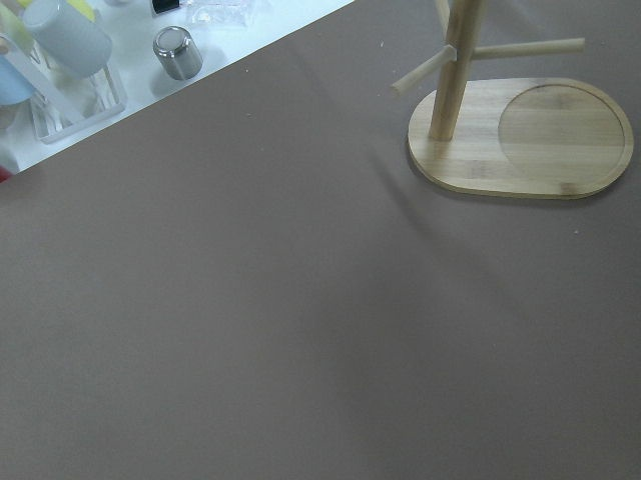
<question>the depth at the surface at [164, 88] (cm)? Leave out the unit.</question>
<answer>68.8</answer>
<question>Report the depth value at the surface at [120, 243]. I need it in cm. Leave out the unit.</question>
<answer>49.7</answer>
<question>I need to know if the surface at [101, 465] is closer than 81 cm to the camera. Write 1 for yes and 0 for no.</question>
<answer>1</answer>
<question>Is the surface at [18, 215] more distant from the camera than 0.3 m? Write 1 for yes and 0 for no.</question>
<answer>1</answer>
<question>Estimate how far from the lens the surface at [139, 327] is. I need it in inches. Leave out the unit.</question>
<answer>18.2</answer>
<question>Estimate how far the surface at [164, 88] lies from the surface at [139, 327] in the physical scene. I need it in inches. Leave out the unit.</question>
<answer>15.3</answer>
